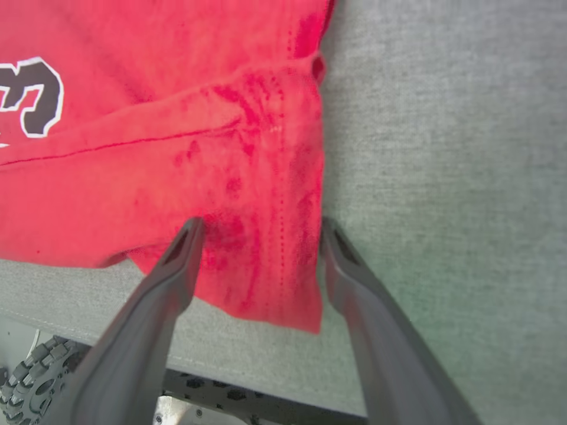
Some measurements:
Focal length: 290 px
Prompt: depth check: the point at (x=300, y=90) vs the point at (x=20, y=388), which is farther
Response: The point at (x=20, y=388)

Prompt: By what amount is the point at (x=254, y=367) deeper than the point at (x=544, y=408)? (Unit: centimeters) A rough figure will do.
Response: Around 3 centimetres

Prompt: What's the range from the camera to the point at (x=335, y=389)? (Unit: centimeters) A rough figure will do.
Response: Around 11 centimetres

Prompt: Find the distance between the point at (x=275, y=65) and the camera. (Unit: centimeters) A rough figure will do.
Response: Around 10 centimetres

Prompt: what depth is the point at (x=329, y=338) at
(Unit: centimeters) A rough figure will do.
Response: Around 11 centimetres

